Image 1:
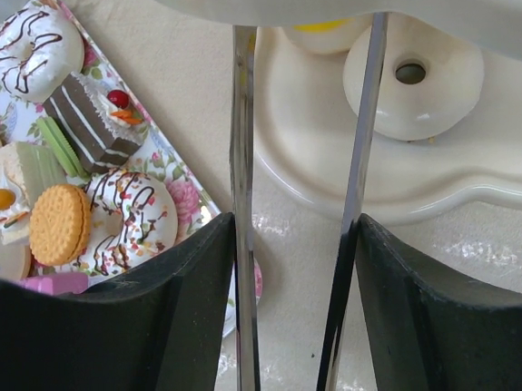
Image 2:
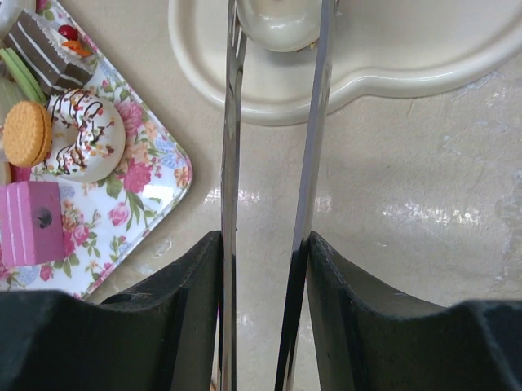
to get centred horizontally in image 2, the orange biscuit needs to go right.
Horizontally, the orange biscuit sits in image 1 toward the left.
